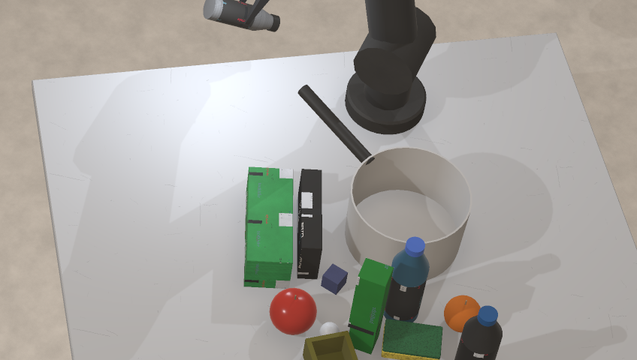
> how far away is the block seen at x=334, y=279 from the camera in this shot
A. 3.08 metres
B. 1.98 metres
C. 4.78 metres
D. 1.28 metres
A
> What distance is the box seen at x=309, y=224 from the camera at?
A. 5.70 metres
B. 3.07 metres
B
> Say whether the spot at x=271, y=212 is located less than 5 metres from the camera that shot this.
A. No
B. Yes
B
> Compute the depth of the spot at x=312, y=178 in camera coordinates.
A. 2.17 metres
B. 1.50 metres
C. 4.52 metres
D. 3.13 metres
D
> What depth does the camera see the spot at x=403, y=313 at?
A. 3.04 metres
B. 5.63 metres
A
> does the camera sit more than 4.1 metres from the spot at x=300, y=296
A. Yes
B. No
B
